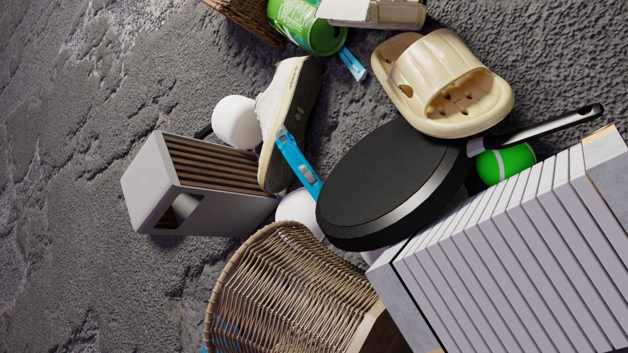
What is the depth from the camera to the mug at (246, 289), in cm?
77.2
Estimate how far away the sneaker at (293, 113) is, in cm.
77.8
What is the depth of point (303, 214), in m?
0.731
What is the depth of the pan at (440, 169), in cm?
53.8
